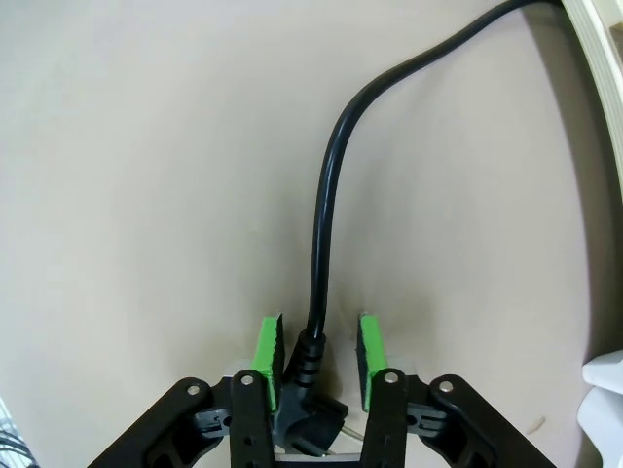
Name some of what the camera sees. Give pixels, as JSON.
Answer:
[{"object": "cable", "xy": [321, 235]}]

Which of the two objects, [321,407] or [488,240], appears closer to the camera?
[321,407]

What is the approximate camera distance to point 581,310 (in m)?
0.172

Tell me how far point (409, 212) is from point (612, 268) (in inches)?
6.17

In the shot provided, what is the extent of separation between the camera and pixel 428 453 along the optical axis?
0.176m

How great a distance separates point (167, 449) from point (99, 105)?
0.522 feet

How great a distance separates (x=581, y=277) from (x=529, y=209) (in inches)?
2.46

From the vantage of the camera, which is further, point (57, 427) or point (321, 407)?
point (57, 427)

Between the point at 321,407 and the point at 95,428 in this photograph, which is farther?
the point at 95,428

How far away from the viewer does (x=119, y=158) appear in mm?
151

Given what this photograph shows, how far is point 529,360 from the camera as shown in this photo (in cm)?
17.3

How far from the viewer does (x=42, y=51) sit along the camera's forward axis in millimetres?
141

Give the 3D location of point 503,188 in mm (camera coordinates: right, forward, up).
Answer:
(99, 162, 27)

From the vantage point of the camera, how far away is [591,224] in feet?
0.547

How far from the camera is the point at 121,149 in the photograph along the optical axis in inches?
5.93

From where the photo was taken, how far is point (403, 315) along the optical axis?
0.166 meters

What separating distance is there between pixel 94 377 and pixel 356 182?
176 millimetres

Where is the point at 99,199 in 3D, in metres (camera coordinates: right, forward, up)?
(-0.106, 0.152, 0.021)
